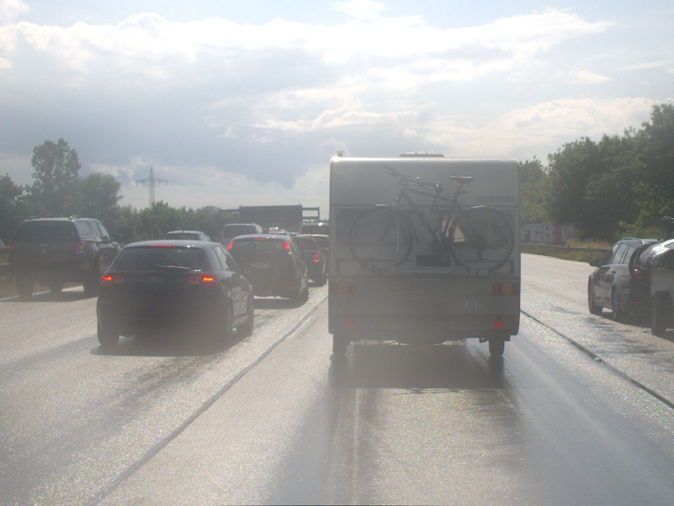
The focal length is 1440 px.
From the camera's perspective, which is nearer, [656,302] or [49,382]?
[49,382]

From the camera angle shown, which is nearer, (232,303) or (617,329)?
(232,303)

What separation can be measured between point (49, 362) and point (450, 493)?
29.4 feet

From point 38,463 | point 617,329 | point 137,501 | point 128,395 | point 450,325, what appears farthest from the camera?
point 617,329

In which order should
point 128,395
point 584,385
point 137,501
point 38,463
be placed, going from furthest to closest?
point 584,385 > point 128,395 > point 38,463 > point 137,501

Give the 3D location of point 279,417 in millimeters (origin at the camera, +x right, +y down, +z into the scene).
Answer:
(-475, 1333, 11806)

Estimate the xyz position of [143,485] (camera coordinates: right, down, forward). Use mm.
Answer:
(-1160, 1385, 8638)

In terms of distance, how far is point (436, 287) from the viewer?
15753mm

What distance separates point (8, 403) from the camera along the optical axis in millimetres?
12744

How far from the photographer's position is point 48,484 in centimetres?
866

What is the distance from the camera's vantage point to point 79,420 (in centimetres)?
1148

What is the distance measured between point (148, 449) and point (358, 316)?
19.6 ft

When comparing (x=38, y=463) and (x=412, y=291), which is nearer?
(x=38, y=463)

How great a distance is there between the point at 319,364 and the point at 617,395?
4.19 metres

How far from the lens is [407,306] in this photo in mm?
15804

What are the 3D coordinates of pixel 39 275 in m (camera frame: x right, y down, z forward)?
(-6.91, 0.53, 33.49)

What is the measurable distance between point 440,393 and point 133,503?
20.1ft

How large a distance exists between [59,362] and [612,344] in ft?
25.6

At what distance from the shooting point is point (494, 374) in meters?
15.7

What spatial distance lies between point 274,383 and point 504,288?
2.84m

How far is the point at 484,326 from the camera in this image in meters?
15.8

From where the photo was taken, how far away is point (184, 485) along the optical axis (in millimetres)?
8703

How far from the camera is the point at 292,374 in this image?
15584 mm
